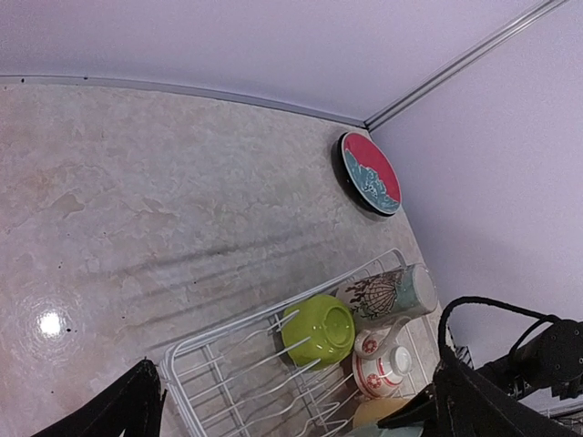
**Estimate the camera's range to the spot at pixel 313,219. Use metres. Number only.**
0.577

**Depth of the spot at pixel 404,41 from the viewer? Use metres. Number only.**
0.610

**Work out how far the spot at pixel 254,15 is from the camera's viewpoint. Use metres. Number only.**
0.433

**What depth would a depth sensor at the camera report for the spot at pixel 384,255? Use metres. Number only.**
0.684

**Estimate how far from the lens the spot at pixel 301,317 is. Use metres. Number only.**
0.400

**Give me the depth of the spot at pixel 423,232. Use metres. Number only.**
0.880

